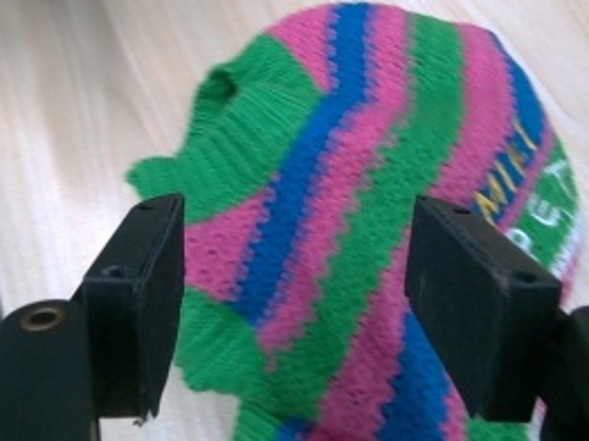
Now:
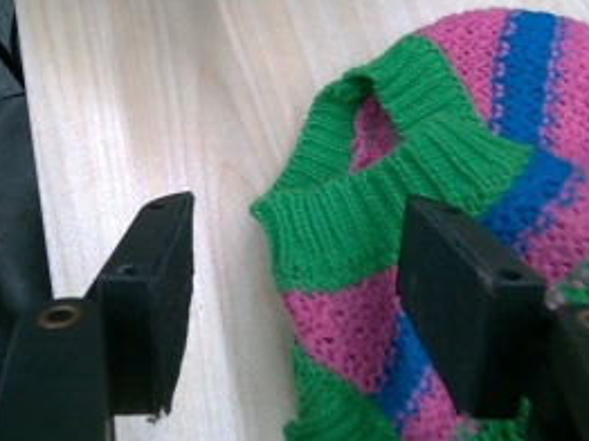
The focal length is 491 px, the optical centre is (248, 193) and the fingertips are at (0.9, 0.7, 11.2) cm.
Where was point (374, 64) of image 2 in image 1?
[230, 61]
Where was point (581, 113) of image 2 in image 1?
[393, 73]
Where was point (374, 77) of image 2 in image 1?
[230, 71]
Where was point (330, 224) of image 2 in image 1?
[186, 179]
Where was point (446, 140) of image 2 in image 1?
[259, 99]
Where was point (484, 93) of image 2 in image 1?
[321, 70]
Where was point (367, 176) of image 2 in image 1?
[208, 137]
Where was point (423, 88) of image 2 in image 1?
[272, 74]
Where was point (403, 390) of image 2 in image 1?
[259, 299]
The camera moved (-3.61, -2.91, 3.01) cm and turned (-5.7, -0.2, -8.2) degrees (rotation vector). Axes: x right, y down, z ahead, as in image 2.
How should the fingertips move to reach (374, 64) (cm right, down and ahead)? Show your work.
Match in image 1: (230, 61)
Lens distortion: small
Corrected for the turn = (230, 61) rotated by (5.7, 0.2, 8.2) degrees = (254, 6)
Parallax in x = 254 - 374 = -120 px
Pixels from centre = 254 - 248 = 6 px
Depth = (focal length × move right - pixels from centre × move ahead) / parallax = (491 × (-3.61) - 6 × 3.01) / (-120) = (-1772.51 - 18.06) / (-120) = -1790.57 / (-120) = 14.9 cm
Right of the camera = (x - centre x) × depth / focal length = (374 - 248) × 14.9 / 491 = 3.8 cm
Down from the camera = (y - centre y) × depth / focal length = (64 - 193) × 14.9 / 491 = -3.9 cm
Offset = (right, down, depth) - fingertips = (3.8, -3.9, 14.9) - (0.9, 0.7, 11.2) = (2.9, -4.6, 3.7) cm
Between the fingers? no
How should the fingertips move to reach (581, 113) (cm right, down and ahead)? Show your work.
Match in image 1: (393, 73)
Lens distortion: small
Corrected for the turn = (393, 73) rotated by (5.7, 0.2, 8.2) degrees = (419, 43)
Parallax in x = 419 - 581 = -162 px
Pixels from centre = 419 - 248 = 171 px
Depth = (focal length × move right - pixels from centre × move ahead) / parallax = (491 × (-3.61) - 171 × 3.01) / (-162) = (-1772.51 - 514.71) / (-162) = -2287.22 / (-162) = 14.1 cm
Right of the camera = (x - centre x) × depth / focal length = (581 - 248) × 14.1 / 491 = 9.6 cm
Down from the camera = (y - centre y) × depth / focal length = (113 - 193) × 14.1 / 491 = -2.3 cm
Offset = (right, down, depth) - fingertips = (9.6, -2.3, 14.1) - (0.9, 0.7, 11.2) = (8.7, -3.0, 2.9) cm
Between the fingers? no
